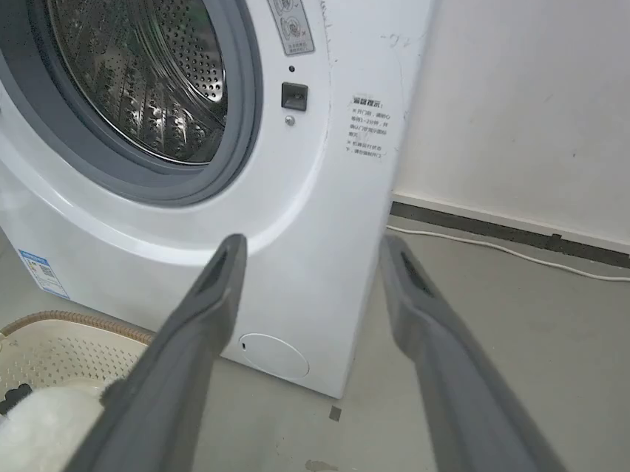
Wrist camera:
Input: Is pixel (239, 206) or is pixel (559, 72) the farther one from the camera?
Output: pixel (559, 72)
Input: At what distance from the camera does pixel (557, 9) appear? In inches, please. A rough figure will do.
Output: 24
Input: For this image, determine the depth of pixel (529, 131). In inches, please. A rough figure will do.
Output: 29
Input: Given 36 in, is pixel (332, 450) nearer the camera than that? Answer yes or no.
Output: yes
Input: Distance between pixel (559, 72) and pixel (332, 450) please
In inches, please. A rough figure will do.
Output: 30
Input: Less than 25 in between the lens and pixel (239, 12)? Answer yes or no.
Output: yes
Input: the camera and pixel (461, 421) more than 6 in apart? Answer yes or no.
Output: no
